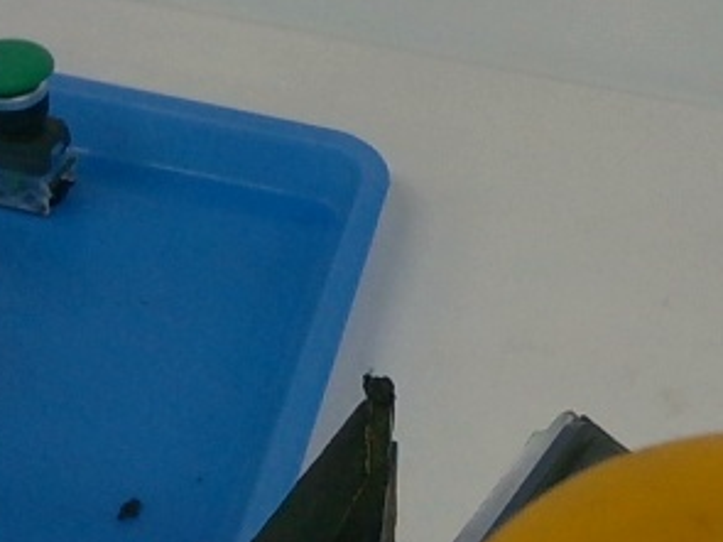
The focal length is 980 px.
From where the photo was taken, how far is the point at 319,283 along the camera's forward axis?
0.46m

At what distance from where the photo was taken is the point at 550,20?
0.62 metres

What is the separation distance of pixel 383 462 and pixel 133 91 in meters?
0.44

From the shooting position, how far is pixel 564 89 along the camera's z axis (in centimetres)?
60.7

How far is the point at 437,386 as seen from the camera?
42.8 cm

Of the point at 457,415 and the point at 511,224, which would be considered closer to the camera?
the point at 457,415

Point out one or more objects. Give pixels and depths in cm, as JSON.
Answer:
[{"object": "green button", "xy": [8, 72], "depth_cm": 43.3}]

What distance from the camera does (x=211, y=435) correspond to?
397mm

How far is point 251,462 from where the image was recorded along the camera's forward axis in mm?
389

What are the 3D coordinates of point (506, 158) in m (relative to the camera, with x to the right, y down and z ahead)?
(0.082, -0.063, 0.550)

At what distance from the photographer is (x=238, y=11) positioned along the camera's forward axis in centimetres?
64.4

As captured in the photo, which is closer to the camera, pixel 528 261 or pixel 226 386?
pixel 226 386

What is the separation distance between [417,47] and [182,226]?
9.12 inches

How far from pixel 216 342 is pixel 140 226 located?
81mm

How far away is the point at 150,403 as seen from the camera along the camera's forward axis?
407 mm

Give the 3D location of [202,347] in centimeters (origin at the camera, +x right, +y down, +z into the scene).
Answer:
(-6.6, 3.2, 43.0)

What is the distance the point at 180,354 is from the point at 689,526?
37.5 cm

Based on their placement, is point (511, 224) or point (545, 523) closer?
point (545, 523)
